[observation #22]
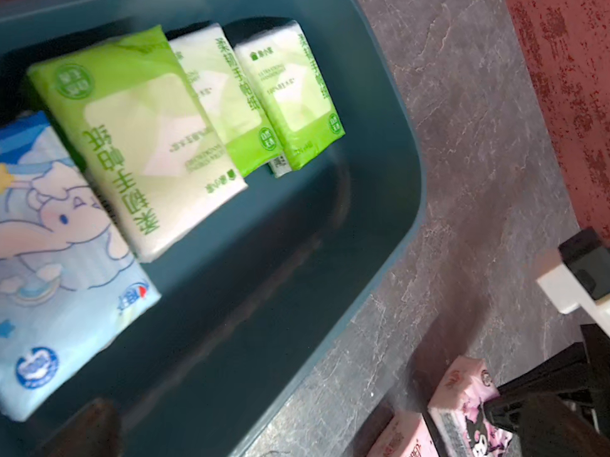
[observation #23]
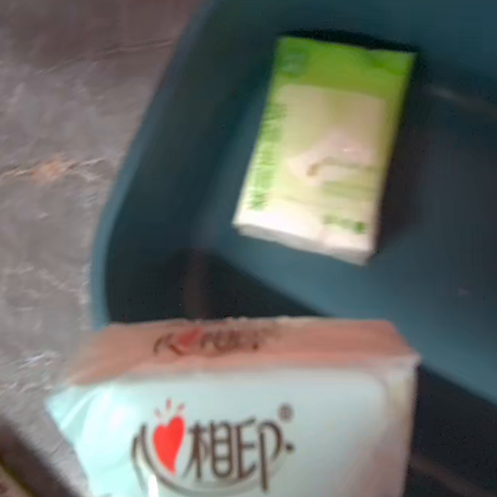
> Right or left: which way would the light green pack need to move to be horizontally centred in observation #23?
left
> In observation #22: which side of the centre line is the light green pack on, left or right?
left
